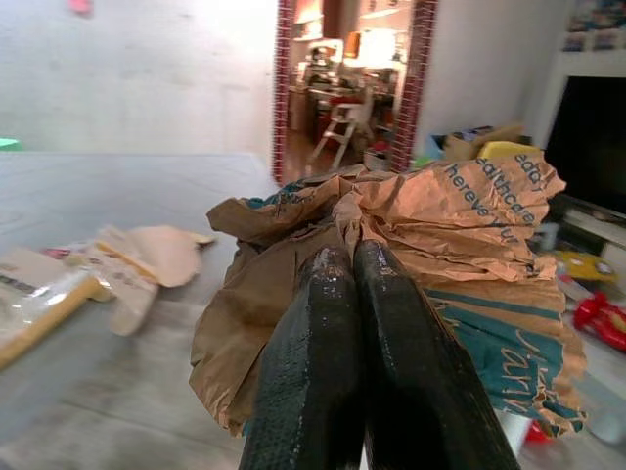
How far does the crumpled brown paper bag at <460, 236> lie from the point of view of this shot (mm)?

130 mm

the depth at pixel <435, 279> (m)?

0.129 m

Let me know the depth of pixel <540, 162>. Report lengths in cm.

12.9 cm

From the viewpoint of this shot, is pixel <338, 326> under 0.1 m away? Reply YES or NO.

YES

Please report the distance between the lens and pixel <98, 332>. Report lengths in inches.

11.5 in

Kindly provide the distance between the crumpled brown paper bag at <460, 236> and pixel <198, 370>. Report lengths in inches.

3.6 in

